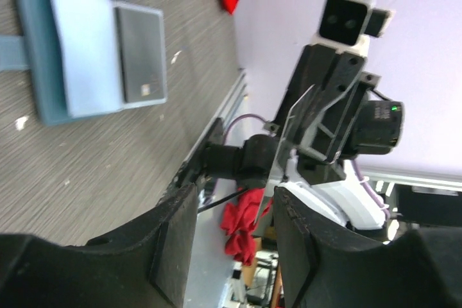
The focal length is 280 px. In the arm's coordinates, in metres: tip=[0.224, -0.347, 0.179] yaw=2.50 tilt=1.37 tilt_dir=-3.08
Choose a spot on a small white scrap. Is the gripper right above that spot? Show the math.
Small white scrap: pixel (20, 122)
Spot straight below the gripper: (8, 170)
Gap right in the picture ~ 0.012 m
Gap up in the picture ~ 0.034 m
Picture right, in the arm's axes = (cos(yaw), sin(yaw)) = (cos(2.50), sin(2.50)) = (-0.801, 0.598)
Picture up, in the arm's axes = (-sin(yaw), cos(yaw)) = (-0.598, -0.801)
Move = gap right * picture right + gap up * picture up = 0.012 * (-0.801, 0.598) + 0.034 * (-0.598, -0.801) = (-0.030, -0.020) m
New position = tip + move = (0.224, -0.347) + (-0.030, -0.020) = (0.194, -0.367) m
Distance to move = sqrt((-0.030)**2 + (-0.020)**2) = 0.036 m
Lined up (within 0.02 m)? 0.036 >= 0.02, so no
